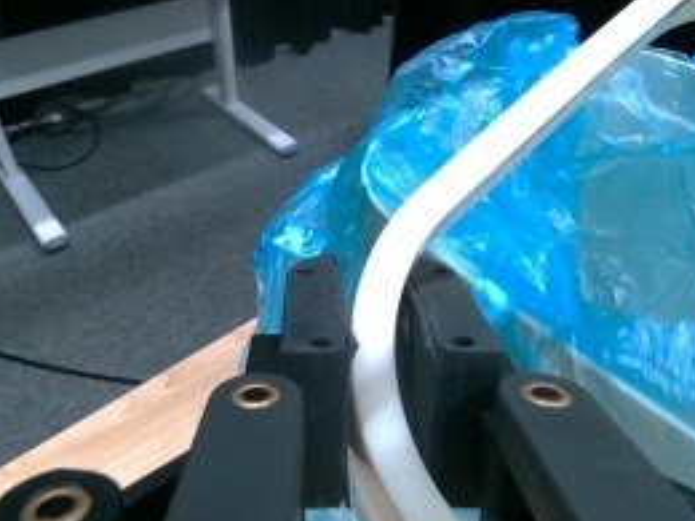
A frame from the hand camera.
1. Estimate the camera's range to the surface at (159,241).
approx. 149.2cm
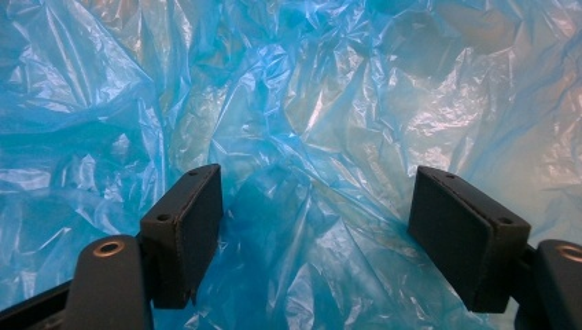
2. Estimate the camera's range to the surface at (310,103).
approx. 13.2cm
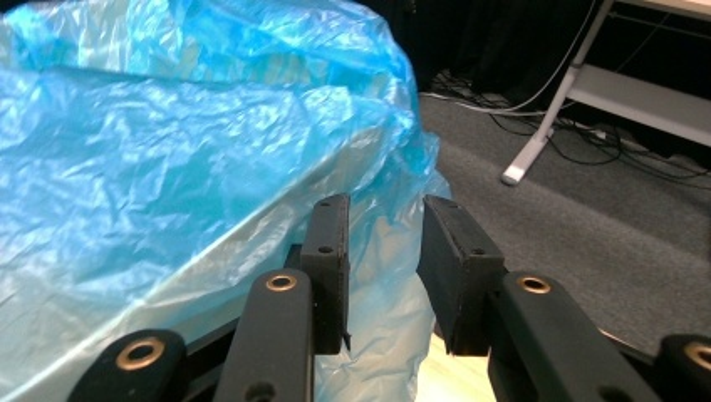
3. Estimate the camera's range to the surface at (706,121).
approx. 129.8cm
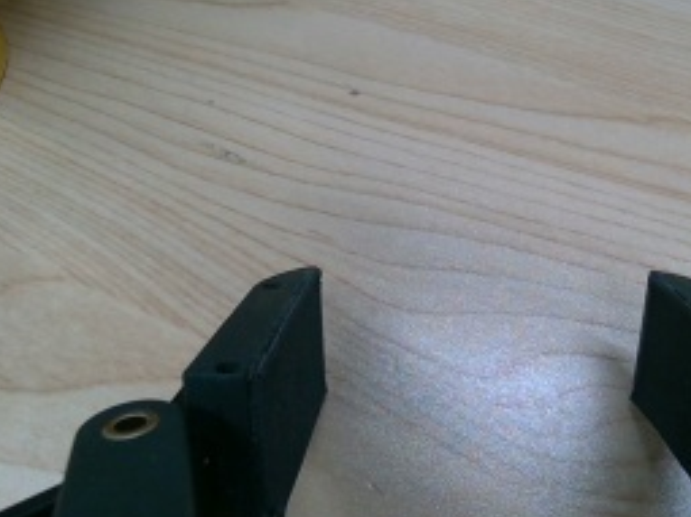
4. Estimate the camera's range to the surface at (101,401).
approx. 11.4cm
